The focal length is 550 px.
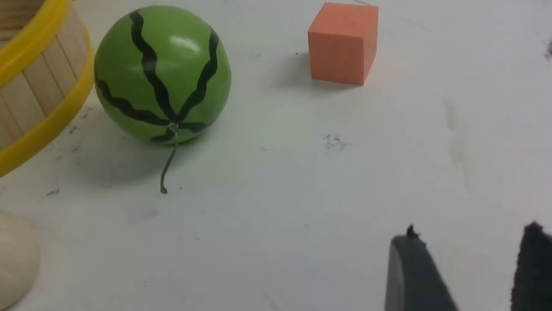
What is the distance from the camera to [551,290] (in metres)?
0.10

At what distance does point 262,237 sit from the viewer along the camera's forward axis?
0.28 metres

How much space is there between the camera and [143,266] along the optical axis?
0.27 meters

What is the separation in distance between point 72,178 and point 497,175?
235mm

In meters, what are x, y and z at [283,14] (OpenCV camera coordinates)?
(0.005, -0.106, 0.415)

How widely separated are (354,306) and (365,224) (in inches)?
1.73

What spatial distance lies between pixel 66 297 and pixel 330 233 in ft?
0.44

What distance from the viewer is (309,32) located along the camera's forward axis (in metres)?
0.33

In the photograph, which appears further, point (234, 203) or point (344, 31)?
point (344, 31)

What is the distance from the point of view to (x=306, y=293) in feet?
0.83

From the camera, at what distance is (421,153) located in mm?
302

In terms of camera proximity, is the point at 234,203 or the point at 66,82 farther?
the point at 66,82

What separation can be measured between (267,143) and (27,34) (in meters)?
0.15

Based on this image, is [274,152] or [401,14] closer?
[274,152]

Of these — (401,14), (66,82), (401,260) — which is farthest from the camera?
(401,14)

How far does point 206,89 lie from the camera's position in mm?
296

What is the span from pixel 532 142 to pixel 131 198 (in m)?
0.22

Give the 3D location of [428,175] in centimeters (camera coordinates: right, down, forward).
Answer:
(7.9, 1.0, 29.1)

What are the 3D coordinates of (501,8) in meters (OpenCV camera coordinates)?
(0.153, -0.100, 0.381)

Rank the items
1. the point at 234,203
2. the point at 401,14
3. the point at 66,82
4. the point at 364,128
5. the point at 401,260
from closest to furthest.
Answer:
the point at 401,260 < the point at 234,203 < the point at 364,128 < the point at 66,82 < the point at 401,14

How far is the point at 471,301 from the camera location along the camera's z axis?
24.1 centimetres

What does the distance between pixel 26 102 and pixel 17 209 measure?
0.207ft

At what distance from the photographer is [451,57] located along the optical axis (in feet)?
1.16
